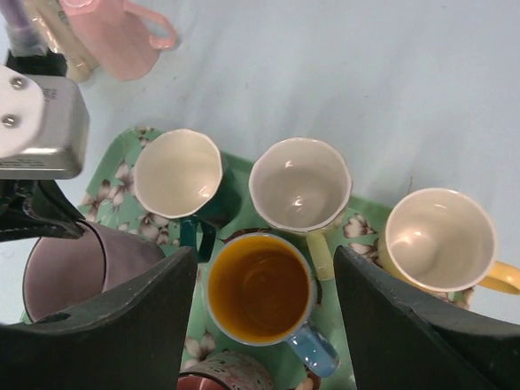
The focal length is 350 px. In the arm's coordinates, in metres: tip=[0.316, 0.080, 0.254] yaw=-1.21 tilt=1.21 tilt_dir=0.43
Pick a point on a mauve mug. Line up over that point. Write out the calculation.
Mauve mug: pixel (66, 270)
Where the gripper would land: (303, 296)
Offset right in the image ≈ -0.198 m
Offset up in the image ≈ 0.015 m
Image right, in the arm's axes = (cos(yaw), sin(yaw)) = (cos(-1.21), sin(-1.21)) = (0.353, -0.936)
Image up, in the arm's axes = (-sin(yaw), cos(yaw)) = (0.936, 0.353)
Move = offset right * image right + offset up * image up = -0.198 * (0.353, -0.936) + 0.015 * (0.936, 0.353) = (-0.056, 0.191) m
Goal = tip + move = (0.316, 0.080) + (-0.056, 0.191) = (0.260, 0.271) m
Distance to move = sqrt((-0.056)^2 + 0.191^2) = 0.199 m
Lined up before moving (within 0.02 m)? 0.199 >= 0.02, so no
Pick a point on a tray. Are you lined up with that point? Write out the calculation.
Tray: pixel (110, 204)
Where the gripper would land: (303, 296)
Offset right in the image ≈ -0.241 m
Offset up in the image ≈ 0.117 m
Image right, in the arm's axes = (cos(yaw), sin(yaw)) = (cos(-1.21), sin(-1.21)) = (0.353, -0.936)
Image up, in the arm's axes = (-sin(yaw), cos(yaw)) = (0.936, 0.353)
Move = offset right * image right + offset up * image up = -0.241 * (0.353, -0.936) + 0.117 * (0.936, 0.353) = (0.024, 0.267) m
Goal = tip + move = (0.316, 0.080) + (0.024, 0.267) = (0.340, 0.347) m
Distance to move = sqrt(0.024^2 + 0.267^2) = 0.268 m
Lined up (within 0.02 m)? 0.268 >= 0.02, so no
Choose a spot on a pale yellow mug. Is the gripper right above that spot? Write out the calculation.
Pale yellow mug: pixel (438, 237)
Where the gripper would land: (303, 296)
Offset right in the image ≈ 0.137 m
Offset up in the image ≈ 0.053 m
Image right, in the arm's axes = (cos(yaw), sin(yaw)) = (cos(-1.21), sin(-1.21)) = (0.353, -0.936)
Image up, in the arm's axes = (-sin(yaw), cos(yaw)) = (0.936, 0.353)
Move = offset right * image right + offset up * image up = 0.137 * (0.353, -0.936) + 0.053 * (0.936, 0.353) = (0.098, -0.110) m
Goal = tip + move = (0.316, 0.080) + (0.098, -0.110) = (0.414, -0.030) m
Distance to move = sqrt(0.098^2 + (-0.110)^2) = 0.147 m
Lined up (within 0.02 m)? 0.147 >= 0.02, so no
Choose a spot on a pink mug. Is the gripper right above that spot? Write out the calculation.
Pink mug: pixel (110, 28)
Where the gripper would land: (303, 296)
Offset right in the image ≈ -0.207 m
Offset up in the image ≈ 0.298 m
Image right, in the arm's axes = (cos(yaw), sin(yaw)) = (cos(-1.21), sin(-1.21)) = (0.353, -0.936)
Image up, in the arm's axes = (-sin(yaw), cos(yaw)) = (0.936, 0.353)
Move = offset right * image right + offset up * image up = -0.207 * (0.353, -0.936) + 0.298 * (0.936, 0.353) = (0.206, 0.299) m
Goal = tip + move = (0.316, 0.080) + (0.206, 0.299) = (0.522, 0.379) m
Distance to move = sqrt(0.206^2 + 0.299^2) = 0.363 m
Lined up (within 0.02 m)? 0.363 >= 0.02, so no
